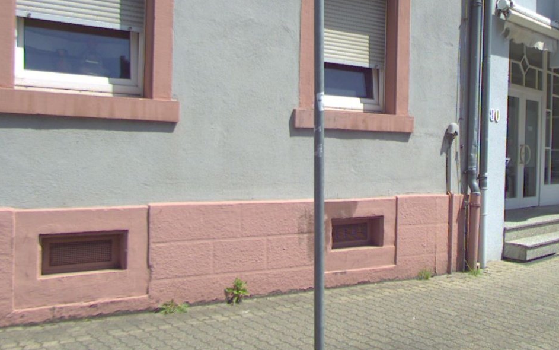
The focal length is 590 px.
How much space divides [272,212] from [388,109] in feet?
6.28

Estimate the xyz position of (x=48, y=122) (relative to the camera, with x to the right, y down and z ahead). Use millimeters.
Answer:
(-1736, -386, 4622)

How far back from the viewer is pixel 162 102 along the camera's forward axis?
16.4 feet

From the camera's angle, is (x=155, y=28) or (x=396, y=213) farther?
(x=396, y=213)

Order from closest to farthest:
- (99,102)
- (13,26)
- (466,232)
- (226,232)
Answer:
(13,26)
(99,102)
(226,232)
(466,232)

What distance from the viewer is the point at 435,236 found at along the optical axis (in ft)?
21.1

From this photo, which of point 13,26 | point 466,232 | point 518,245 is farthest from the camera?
point 518,245

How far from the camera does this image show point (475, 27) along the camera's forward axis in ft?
21.6

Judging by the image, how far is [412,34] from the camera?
627 cm

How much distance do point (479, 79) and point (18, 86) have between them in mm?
4884

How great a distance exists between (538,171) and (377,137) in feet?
19.3

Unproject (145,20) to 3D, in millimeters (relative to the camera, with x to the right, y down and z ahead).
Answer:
(-1125, -1260, 5066)

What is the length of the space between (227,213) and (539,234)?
4.83 meters

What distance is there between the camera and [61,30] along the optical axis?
514 cm

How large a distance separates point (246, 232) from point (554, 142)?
10.1 m

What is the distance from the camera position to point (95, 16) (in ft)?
16.1

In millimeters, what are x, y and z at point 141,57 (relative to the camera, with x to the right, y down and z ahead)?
(-1176, -983, 5181)

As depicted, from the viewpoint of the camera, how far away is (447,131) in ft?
21.5

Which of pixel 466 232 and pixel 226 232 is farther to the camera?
pixel 466 232

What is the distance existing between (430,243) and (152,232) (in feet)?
10.0

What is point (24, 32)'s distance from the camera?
4.76 meters

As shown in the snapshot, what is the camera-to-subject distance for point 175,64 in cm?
509

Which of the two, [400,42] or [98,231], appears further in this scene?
[400,42]
